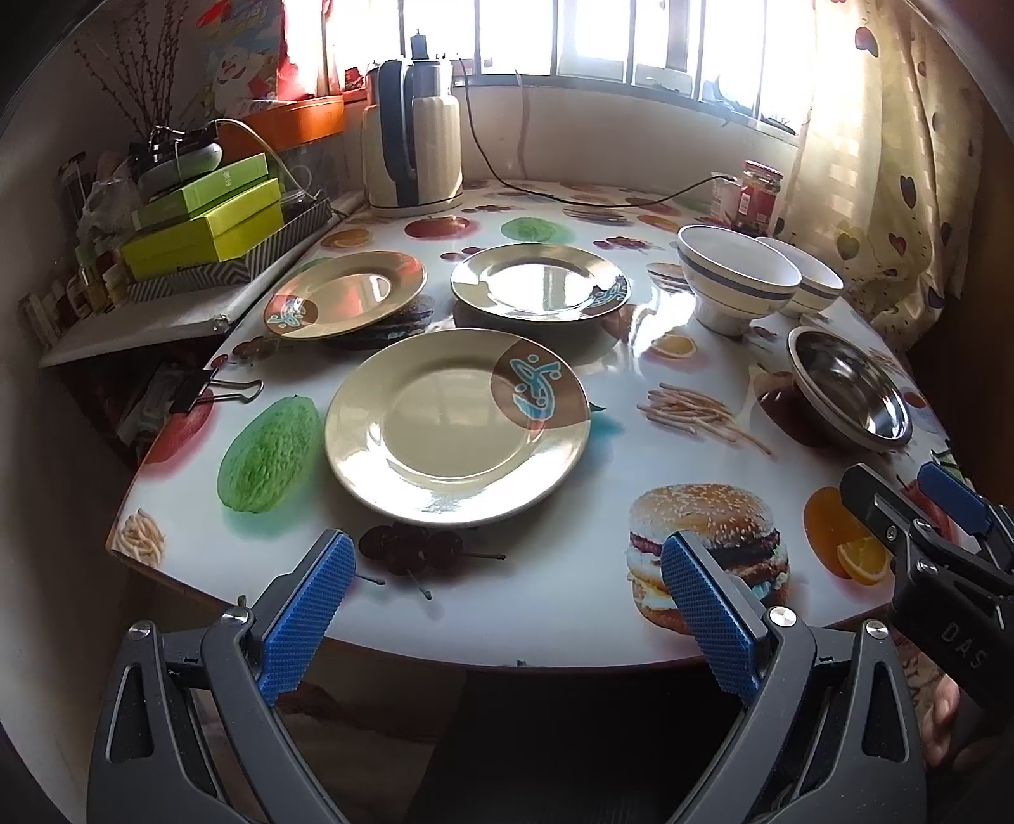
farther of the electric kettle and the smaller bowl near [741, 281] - the electric kettle
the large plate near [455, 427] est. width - 14 centimeters
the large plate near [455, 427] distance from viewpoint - 22 centimeters
